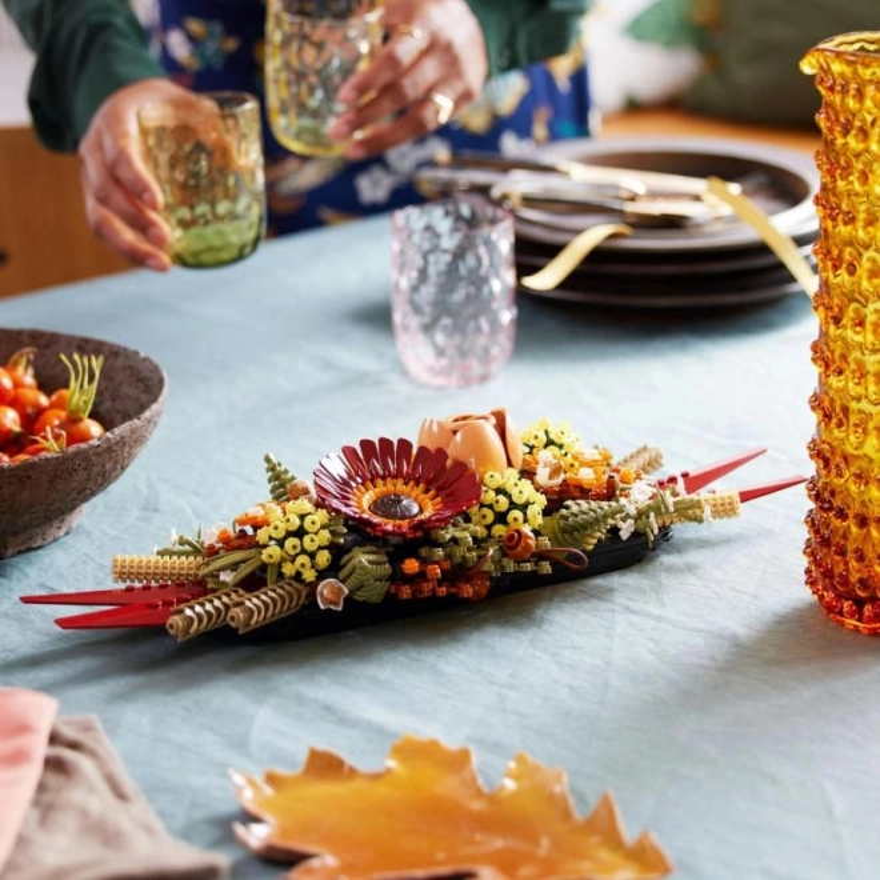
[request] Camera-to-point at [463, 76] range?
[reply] approximately 1.55 metres
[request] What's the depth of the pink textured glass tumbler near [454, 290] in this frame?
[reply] approximately 1.30 metres
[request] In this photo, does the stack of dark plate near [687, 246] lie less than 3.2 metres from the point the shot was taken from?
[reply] yes
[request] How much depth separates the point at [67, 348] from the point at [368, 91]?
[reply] approximately 0.23 metres
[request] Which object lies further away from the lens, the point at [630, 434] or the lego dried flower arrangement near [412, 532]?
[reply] the point at [630, 434]
